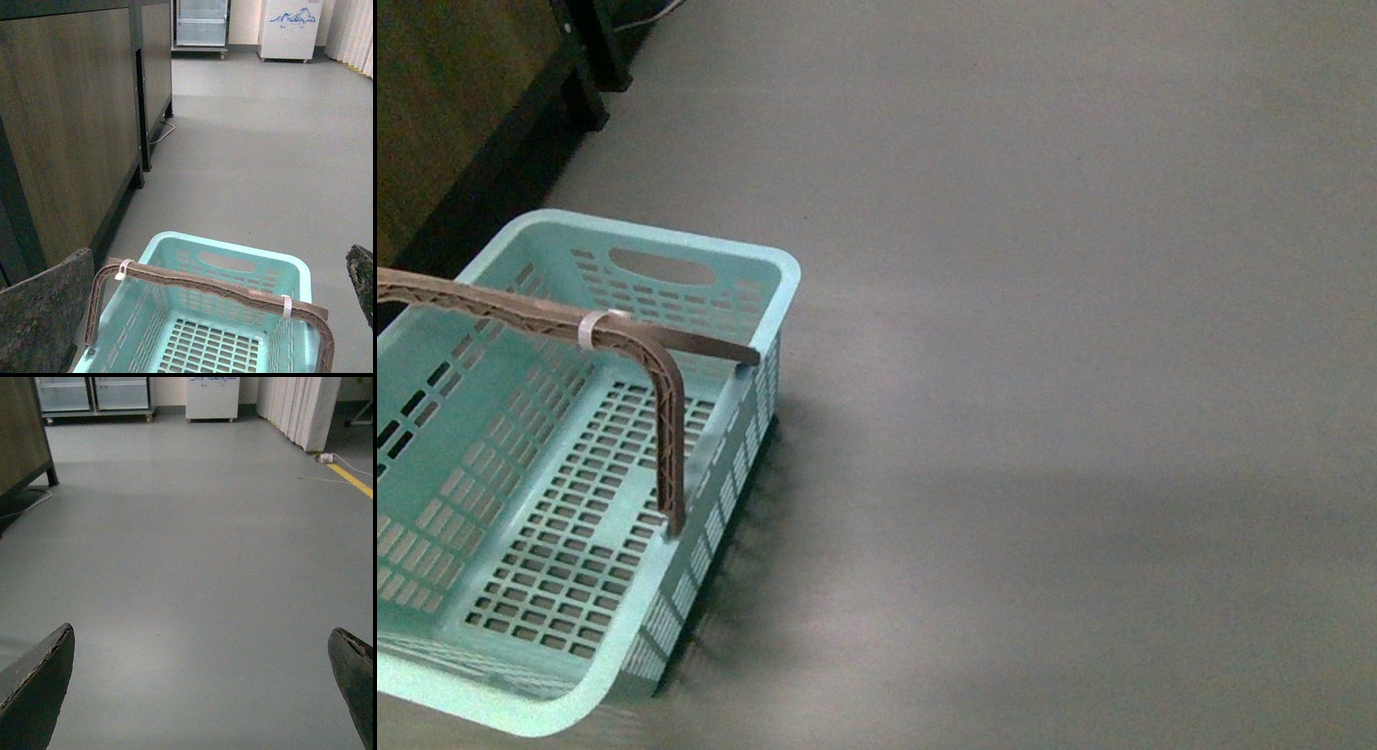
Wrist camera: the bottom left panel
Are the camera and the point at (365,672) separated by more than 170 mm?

No

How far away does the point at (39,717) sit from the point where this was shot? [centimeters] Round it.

8 cm or so.

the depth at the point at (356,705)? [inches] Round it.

Estimated at 3 in.

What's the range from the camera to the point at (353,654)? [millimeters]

The point at (353,654) sits about 88 mm away.

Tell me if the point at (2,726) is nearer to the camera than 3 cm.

No

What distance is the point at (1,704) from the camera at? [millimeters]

Estimated at 63 mm.

